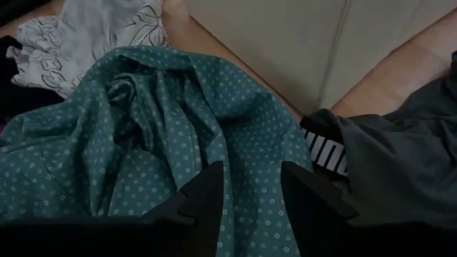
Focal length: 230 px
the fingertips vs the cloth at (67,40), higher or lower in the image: lower
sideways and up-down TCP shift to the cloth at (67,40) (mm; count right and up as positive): [-263, 60]
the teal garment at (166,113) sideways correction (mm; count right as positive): -71
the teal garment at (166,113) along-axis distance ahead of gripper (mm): 109
